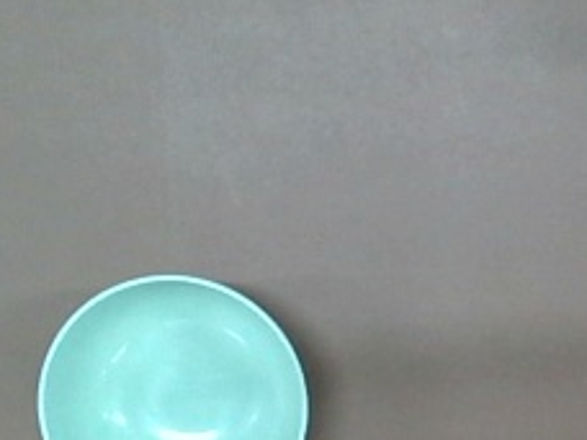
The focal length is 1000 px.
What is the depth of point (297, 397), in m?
0.523
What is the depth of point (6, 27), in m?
0.525
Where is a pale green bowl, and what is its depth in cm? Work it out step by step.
Location: (176, 405)
Edge pixels: (37, 406), (307, 406)
Apparent span = 307 - 37 = 270 px
True span ≈ 13.9 cm
Depth = focal length * true span / apparent span = 1000 * 13.9 / 270 = 51.5 cm
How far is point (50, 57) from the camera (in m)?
0.527
